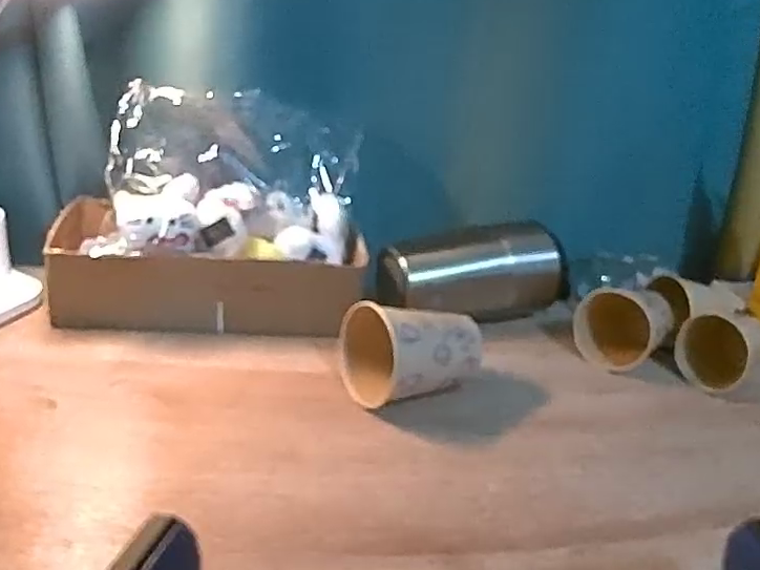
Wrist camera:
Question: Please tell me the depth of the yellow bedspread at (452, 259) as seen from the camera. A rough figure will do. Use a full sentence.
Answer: I can't find the yellow bedspread in this picture.

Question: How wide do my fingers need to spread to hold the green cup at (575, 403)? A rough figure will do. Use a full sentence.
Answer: I don't see any green cup in this image.

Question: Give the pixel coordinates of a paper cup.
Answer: (409, 354)

